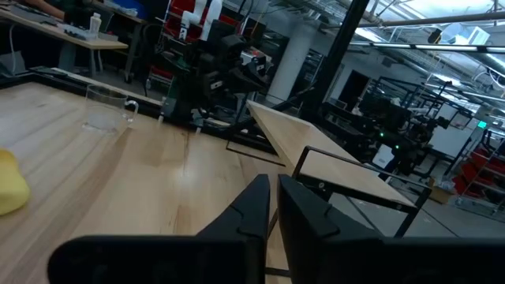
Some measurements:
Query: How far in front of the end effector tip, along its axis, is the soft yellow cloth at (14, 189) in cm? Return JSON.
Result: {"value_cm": 14.0}
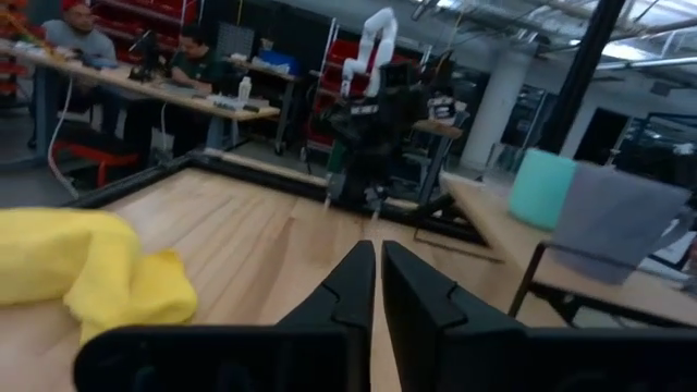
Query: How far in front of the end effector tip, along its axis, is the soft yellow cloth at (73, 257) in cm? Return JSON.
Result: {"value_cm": 18.9}
